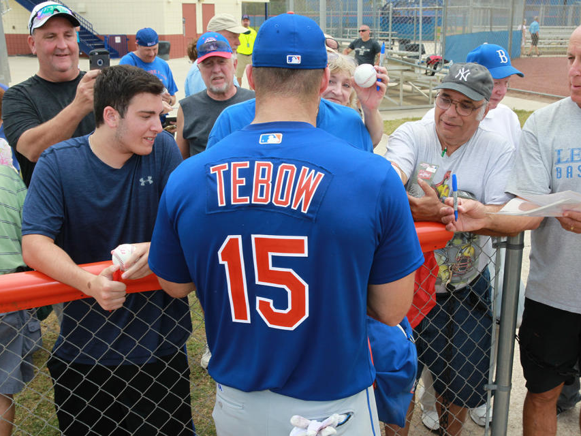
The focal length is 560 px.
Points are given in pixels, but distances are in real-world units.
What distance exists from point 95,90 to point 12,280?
98 centimetres

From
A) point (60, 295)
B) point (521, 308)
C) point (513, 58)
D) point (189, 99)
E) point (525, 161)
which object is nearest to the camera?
point (60, 295)

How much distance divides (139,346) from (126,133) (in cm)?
93

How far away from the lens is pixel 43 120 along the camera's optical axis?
128 inches

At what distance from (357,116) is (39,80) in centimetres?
191

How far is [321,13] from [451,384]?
12.2 metres

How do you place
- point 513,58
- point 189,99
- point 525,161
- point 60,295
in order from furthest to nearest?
point 513,58 → point 189,99 → point 525,161 → point 60,295

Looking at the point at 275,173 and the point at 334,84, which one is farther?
the point at 334,84

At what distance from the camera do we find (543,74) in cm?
1829

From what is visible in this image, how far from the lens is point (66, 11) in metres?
3.33

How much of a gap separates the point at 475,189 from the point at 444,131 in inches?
13.3

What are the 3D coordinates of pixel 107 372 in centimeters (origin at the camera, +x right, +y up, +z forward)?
(-83, -70, 254)

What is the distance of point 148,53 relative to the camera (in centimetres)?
664

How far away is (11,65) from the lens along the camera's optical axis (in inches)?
1038

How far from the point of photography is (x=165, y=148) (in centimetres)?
259

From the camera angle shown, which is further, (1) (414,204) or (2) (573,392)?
(2) (573,392)

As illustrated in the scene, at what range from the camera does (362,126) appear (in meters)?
2.85

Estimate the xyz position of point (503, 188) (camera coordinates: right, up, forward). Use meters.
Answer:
(1.04, 0.14, 2.69)

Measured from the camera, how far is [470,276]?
8.88 ft

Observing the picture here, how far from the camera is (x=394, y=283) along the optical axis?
1.67 metres

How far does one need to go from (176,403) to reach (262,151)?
1591mm

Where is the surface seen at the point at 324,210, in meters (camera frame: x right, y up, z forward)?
(0.09, 0.02, 1.49)

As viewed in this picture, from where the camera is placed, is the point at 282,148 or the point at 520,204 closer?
the point at 282,148
